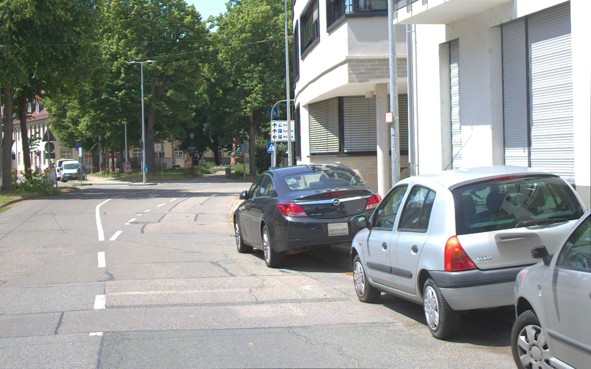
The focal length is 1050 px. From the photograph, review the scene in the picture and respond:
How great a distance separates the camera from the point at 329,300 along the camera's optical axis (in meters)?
12.1

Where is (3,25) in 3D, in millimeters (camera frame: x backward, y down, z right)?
(-48743, -7112, -13381)

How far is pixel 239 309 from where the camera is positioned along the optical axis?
38.0 ft

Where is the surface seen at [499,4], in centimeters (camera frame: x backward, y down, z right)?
(-1521, -253, 297)

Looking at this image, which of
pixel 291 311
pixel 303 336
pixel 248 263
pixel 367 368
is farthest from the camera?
pixel 248 263

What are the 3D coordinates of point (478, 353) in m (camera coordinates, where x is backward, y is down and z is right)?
(-8.82, 1.44, 1.55)

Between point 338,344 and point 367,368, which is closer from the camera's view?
point 367,368

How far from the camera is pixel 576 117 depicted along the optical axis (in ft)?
46.1

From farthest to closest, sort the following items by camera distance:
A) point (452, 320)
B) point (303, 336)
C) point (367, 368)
point (303, 336) > point (452, 320) > point (367, 368)

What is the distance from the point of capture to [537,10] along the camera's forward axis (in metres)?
14.8

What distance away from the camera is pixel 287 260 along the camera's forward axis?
15.6 m

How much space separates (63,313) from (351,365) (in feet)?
13.4

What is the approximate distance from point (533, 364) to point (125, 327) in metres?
4.60

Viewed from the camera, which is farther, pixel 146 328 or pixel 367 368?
pixel 146 328

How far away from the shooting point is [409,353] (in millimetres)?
8800

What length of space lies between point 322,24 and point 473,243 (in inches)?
978

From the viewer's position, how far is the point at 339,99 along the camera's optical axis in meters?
32.6

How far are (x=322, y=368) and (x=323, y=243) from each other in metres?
6.85

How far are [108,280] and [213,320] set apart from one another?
415 centimetres

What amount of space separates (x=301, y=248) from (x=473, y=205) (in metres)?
6.23

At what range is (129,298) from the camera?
1250 cm

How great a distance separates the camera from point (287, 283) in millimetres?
13992
